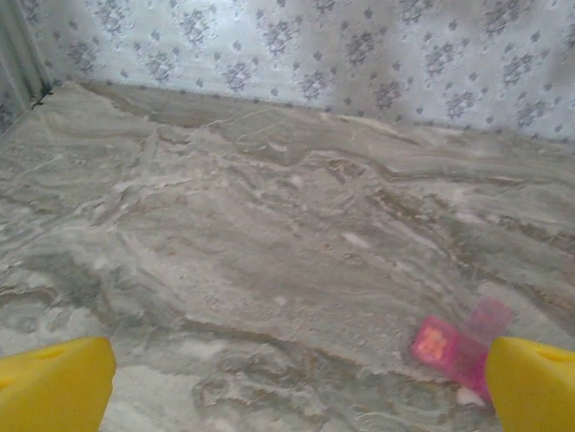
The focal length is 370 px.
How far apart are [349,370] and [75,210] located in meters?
0.324

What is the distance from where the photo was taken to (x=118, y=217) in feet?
1.317

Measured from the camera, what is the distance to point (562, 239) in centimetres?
44.4

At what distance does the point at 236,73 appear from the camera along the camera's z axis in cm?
56.5

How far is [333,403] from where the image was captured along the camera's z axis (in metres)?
0.293

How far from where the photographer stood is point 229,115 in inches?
21.80

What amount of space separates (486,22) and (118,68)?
53.2 cm

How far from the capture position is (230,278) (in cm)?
36.4

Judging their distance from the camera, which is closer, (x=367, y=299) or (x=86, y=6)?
(x=367, y=299)

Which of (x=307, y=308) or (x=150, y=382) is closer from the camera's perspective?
(x=150, y=382)

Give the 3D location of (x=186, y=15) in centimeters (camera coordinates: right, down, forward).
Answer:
(-13.8, -27.4, 51.1)

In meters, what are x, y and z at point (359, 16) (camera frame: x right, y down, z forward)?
(0.097, -0.267, 0.498)

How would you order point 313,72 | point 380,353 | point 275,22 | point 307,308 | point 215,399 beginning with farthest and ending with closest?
point 313,72
point 275,22
point 307,308
point 380,353
point 215,399

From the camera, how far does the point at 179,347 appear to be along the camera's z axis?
313mm

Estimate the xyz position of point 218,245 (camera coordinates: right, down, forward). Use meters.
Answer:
(-0.072, 0.031, 0.389)

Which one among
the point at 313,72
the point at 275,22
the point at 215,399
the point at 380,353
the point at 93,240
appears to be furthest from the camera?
the point at 313,72

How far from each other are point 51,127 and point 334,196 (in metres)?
0.382

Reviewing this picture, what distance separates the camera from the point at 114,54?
0.556m

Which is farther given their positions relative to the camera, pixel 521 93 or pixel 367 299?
pixel 521 93

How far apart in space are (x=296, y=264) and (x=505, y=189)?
12.60 inches

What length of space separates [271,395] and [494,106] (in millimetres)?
541

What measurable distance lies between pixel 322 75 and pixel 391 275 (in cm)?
32.8

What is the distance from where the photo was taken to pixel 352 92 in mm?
576
